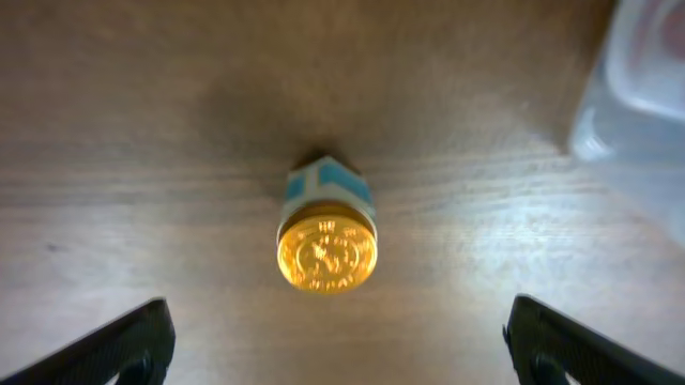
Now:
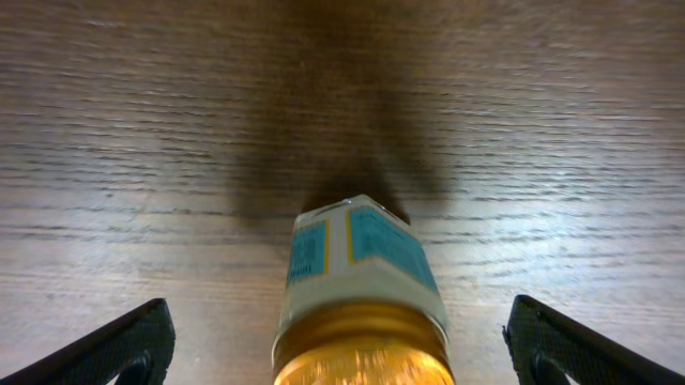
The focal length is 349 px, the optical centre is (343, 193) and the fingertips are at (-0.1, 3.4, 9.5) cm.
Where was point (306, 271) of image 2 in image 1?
[294, 196]
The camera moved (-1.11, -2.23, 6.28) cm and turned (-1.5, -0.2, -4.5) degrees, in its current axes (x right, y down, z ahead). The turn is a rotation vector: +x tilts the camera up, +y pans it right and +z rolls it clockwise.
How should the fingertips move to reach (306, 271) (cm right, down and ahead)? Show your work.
Match in image 1: (294, 196)
Lens distortion: small
Without the rotation = (294, 196) rotated by (1.5, 0.2, 4.5) degrees = (296, 183)
Disparity in y = 183 - 271 = -88 px
Pixels from centre = 183 - 193 = -10 px
Depth = (focal length * move down - pixels from centre * move ahead) / disparity = (349 * (-2.23) - (-10) * 6.28) / (-88) = (-778.27 - (-62.8)) / (-88) = -715.47 / (-88) = 8.1 cm
Right of the camera = (x - centre x) * depth / focal length = (306 - 343) * 8.1 / 349 = -0.9 cm
Down from the camera = (y - centre y) * depth / focal length = (271 - 193) * 8.1 / 349 = 1.8 cm
From the fingertips = (right, down, depth) - fingertips = (-0.9, 1.8, 8.1) - (-0.1, 3.4, 9.5) = (-0.8, -1.6, -1.4) cm
Between the fingers? no
